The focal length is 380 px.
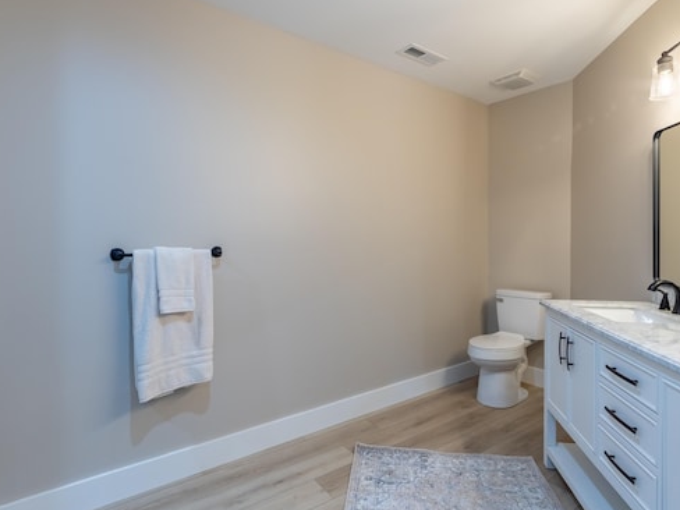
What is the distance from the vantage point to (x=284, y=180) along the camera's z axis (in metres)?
2.23

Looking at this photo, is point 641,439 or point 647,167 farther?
point 647,167

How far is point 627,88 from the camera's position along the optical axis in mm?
2097

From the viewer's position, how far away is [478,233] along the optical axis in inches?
129

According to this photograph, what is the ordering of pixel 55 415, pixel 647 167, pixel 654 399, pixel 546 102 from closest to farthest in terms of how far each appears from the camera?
pixel 654 399, pixel 55 415, pixel 647 167, pixel 546 102

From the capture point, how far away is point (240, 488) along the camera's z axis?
1.90 metres

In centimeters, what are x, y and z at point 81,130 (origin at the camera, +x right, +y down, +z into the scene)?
(-110, -54, 165)

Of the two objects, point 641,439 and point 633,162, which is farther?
point 633,162

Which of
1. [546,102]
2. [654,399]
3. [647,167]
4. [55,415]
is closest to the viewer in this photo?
[654,399]

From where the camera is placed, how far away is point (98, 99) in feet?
5.52

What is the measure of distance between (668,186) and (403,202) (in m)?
1.50

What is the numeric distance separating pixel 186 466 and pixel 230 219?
4.10 feet

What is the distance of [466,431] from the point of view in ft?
7.87

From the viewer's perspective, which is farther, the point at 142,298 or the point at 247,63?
the point at 247,63

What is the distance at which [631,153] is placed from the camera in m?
2.09

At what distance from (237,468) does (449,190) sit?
237 cm

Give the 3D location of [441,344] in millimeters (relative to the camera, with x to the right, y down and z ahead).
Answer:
(808, 708, 3066)

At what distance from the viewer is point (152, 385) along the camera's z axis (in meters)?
1.77

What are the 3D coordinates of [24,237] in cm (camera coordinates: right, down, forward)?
(-126, -7, 157)

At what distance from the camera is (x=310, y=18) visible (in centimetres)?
205

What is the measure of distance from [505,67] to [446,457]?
2.49m

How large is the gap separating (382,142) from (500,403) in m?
2.01

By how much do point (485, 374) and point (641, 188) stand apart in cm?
153
